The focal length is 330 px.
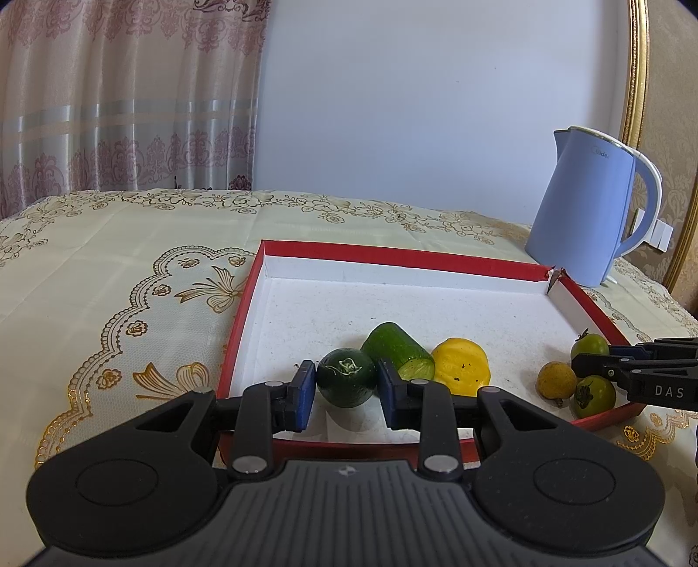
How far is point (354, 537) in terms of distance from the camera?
0.132 feet

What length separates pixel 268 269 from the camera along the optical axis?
27.9 centimetres

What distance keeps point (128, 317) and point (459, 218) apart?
1.763 feet

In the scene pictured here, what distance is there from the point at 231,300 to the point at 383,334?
131 millimetres

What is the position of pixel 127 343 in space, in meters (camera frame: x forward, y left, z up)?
(0.186, 0.151, -0.037)

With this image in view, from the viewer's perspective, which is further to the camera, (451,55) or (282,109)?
(282,109)

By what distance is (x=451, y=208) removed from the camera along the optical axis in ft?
3.484

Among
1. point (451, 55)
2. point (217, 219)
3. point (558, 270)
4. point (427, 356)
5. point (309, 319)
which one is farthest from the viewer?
point (451, 55)

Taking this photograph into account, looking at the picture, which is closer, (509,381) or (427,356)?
(427,356)

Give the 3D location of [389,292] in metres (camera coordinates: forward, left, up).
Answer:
(0.289, -0.038, -0.002)

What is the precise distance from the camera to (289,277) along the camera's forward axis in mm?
284

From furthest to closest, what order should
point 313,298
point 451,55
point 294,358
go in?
point 451,55 → point 313,298 → point 294,358

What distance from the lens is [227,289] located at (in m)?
0.262

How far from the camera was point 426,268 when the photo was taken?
0.979ft

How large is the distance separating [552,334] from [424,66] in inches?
37.43

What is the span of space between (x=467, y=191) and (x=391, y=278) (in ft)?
2.851

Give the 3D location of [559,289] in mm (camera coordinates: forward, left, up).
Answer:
(311, -239, 1)

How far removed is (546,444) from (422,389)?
5.1cm

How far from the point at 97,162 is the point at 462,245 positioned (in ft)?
2.934

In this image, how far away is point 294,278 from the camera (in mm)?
285

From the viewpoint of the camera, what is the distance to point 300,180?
46.26 inches

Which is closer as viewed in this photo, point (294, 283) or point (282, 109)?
point (294, 283)

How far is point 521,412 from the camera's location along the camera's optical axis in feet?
0.248
